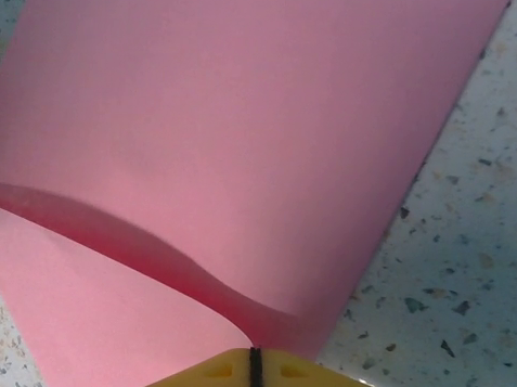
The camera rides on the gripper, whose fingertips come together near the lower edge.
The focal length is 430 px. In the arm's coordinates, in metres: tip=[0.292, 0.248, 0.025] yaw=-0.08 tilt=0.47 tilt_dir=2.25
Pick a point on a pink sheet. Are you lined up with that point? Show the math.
Pink sheet: pixel (207, 125)
Going straight down, the gripper lands at: (274, 346)
Offset right in the image ≈ -0.015 m
Offset up in the image ≈ 0.055 m
Image right, in the arm's axes = (cos(yaw), sin(yaw)) = (cos(-0.08), sin(-0.08)) = (0.997, -0.080)
Image up, in the arm's axes = (-sin(yaw), cos(yaw)) = (0.080, 0.997)
Move = offset right × image right + offset up × image up = -0.015 × (0.997, -0.080) + 0.055 × (0.080, 0.997) = (-0.011, 0.056) m
Target = tip + move = (0.292, 0.248) + (-0.011, 0.056) = (0.281, 0.304) m
Distance to move = √((-0.011)² + 0.056²) = 0.057 m
Lined up (within 0.02 m)? 0.057 ≥ 0.02, so no
